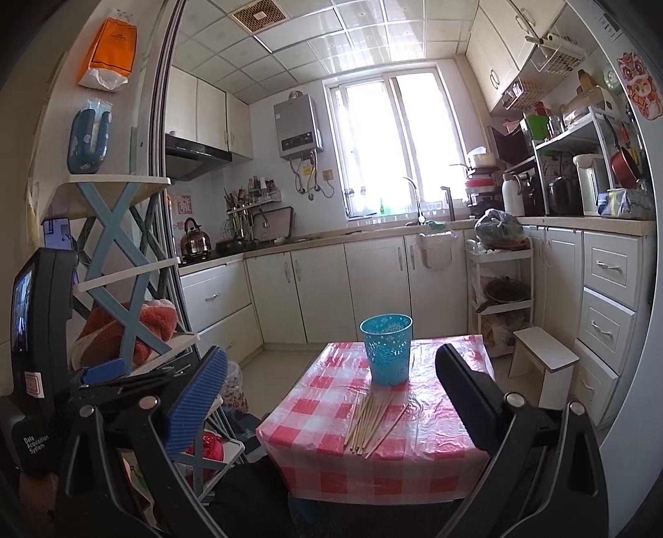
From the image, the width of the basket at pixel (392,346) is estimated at 110 mm.
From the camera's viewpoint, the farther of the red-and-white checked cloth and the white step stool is the white step stool.
